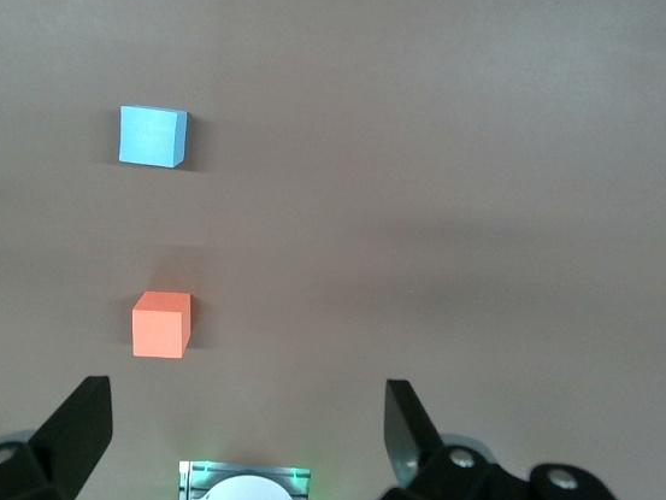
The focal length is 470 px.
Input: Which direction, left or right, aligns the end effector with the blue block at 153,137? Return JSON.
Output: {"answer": "left"}
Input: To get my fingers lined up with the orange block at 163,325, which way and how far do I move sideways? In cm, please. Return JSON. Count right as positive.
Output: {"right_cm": -13.3}
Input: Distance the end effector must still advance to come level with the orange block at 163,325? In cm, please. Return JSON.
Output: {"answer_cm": 39.5}
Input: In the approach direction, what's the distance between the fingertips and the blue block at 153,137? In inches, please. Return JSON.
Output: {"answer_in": 14.2}
